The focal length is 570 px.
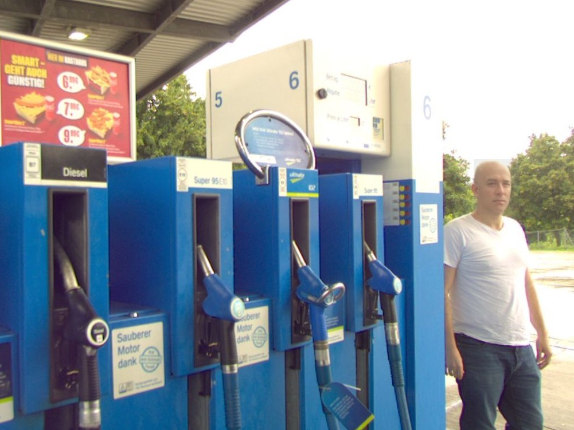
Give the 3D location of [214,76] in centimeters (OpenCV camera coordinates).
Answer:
(-29, -54, 229)

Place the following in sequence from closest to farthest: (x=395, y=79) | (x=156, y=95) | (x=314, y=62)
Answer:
1. (x=156, y=95)
2. (x=314, y=62)
3. (x=395, y=79)

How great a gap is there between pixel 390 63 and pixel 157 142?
1022 millimetres

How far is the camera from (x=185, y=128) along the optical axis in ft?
5.31

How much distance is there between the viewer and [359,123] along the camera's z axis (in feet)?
6.08

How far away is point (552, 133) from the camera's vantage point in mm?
55464

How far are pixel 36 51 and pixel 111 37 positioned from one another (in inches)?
9.8

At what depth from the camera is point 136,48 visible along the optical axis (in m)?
1.46

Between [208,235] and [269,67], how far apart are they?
26.6 inches

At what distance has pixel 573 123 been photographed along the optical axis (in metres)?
61.4

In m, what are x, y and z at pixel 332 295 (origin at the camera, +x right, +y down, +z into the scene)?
(0.91, 1.65, 12.43)

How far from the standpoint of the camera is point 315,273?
18.2 m

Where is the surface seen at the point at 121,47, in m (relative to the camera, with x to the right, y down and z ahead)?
(-0.42, -0.41, 1.39)

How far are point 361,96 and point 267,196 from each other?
2.29 feet

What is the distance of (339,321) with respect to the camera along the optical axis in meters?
9.26

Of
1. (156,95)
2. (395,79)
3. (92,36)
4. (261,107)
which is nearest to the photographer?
(92,36)

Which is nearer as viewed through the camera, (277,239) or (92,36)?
(92,36)

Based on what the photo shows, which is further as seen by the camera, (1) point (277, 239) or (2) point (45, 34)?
(1) point (277, 239)

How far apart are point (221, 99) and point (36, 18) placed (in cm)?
91

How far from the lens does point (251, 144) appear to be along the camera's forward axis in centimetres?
166

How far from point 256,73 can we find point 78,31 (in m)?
0.87

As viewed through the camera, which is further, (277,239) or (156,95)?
(277,239)

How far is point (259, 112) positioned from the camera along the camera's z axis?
178 centimetres
